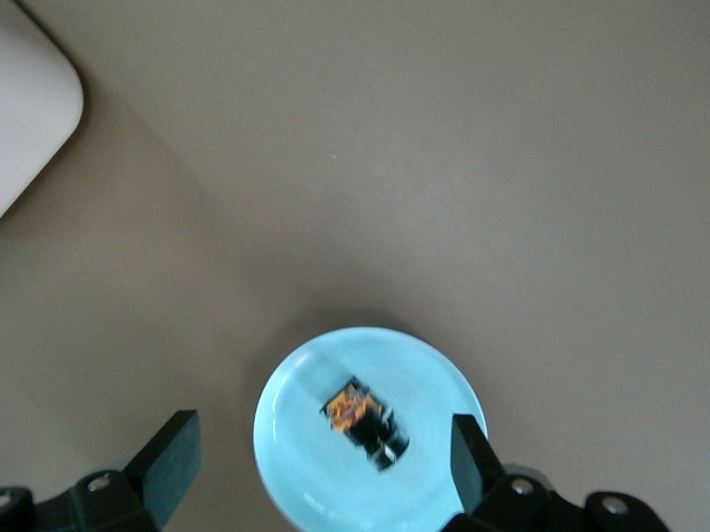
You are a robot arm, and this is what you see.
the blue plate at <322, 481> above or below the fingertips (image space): below
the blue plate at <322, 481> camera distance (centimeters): 34.5
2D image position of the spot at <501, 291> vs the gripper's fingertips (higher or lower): higher
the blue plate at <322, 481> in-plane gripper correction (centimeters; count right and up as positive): -1.6, -13.4
